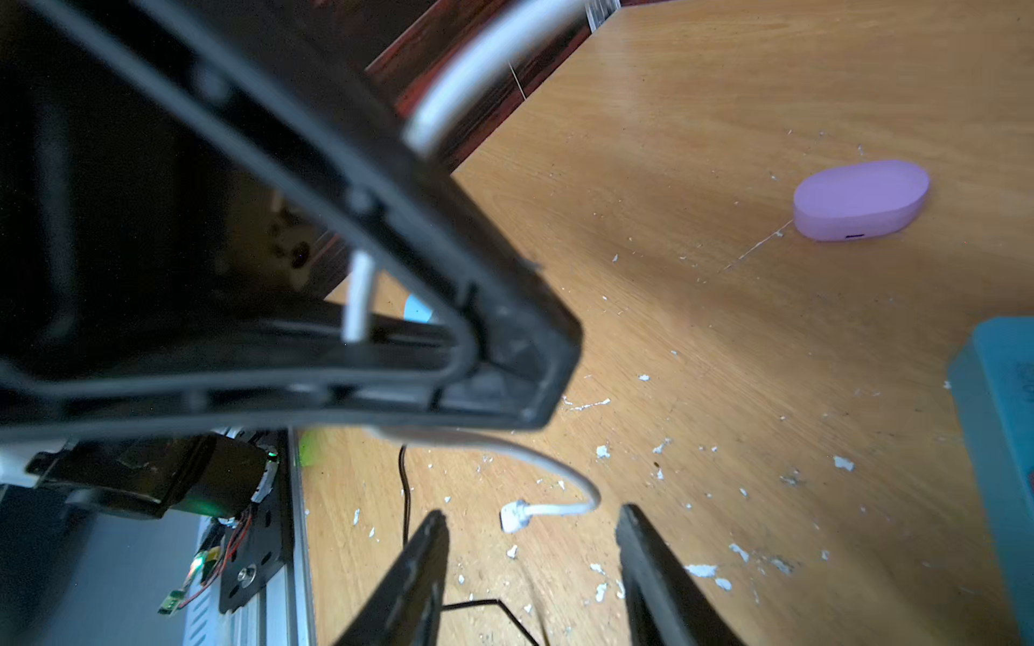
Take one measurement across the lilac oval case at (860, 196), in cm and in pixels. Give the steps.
True size ≈ 4.2 cm
Opposite edges: (856, 165), (867, 237)
Size in pixels = √((867 - 856)² + (237 - 165)²) = 73 px
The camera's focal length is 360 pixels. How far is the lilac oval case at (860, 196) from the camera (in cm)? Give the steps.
Depth = focal length × true size / size in pixels = 360 × 4.2 / 73 = 20.7 cm
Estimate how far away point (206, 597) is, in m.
0.319
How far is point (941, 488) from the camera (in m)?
0.150
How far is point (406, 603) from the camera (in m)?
0.070
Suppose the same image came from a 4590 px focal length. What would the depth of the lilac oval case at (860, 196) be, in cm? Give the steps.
Depth = focal length × true size / size in pixels = 4590 × 4.2 / 73 = 264.1 cm
